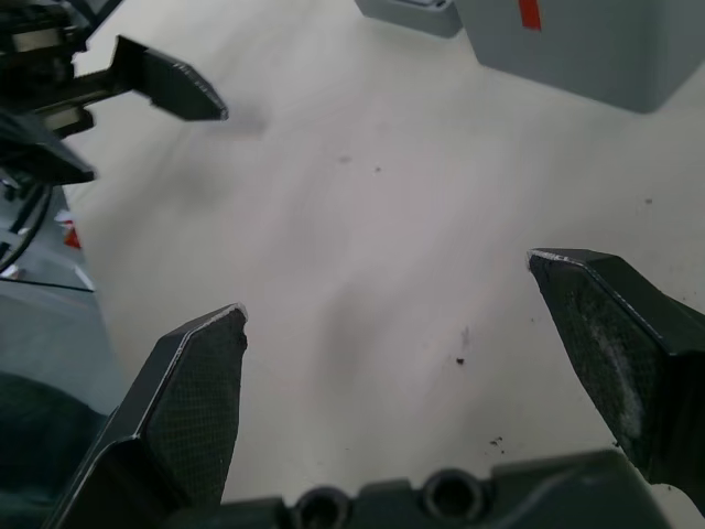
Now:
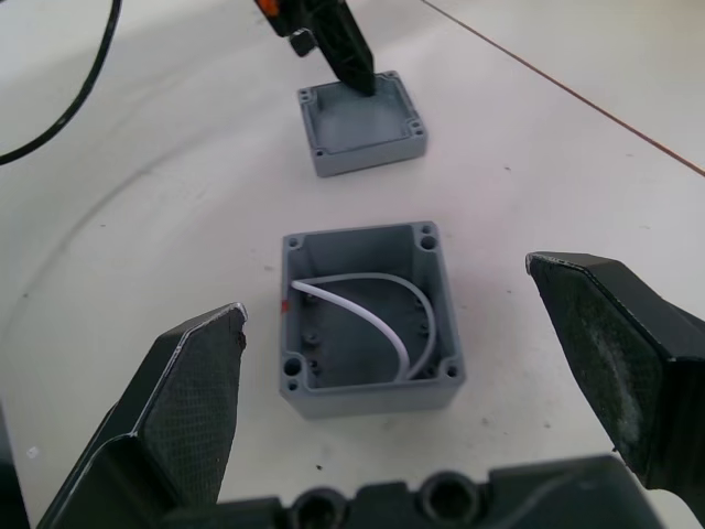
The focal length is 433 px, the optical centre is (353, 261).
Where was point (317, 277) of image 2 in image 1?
moved
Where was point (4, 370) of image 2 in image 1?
[141, 335]
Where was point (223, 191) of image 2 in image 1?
[318, 103]
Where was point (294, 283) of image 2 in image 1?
moved
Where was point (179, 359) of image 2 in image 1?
on the gripper
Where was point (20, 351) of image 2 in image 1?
[151, 314]
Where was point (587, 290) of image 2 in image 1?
on the gripper
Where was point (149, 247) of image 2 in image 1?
[254, 182]
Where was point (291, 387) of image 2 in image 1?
moved
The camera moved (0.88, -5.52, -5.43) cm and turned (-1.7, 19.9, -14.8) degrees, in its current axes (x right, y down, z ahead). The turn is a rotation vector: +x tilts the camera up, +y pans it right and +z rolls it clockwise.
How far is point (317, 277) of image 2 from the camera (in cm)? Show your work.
Match in image 1: it moved, so can't triangulate
Estimated depth ≈ 20.2 cm
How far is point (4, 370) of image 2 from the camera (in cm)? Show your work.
Match in image 1: (141, 335)
Lens distortion: small
Without the rotation = (141, 335) rotated by (1.7, -19.9, 14.8) degrees = (-108, 245)
Disparity in y = 245 − 370 = -125 px
Pixels from centre = 245 − 261 = -16 px
Depth = (focal length × move down − pixels from centre × move ahead) ÷ disparity = (433 × (-5.52) − (-16) × (-5.43)) ÷ (-125) = (-2390.16 − 86.88) ÷ (-125) = -2477.04 ÷ (-125) = 19.8 cm
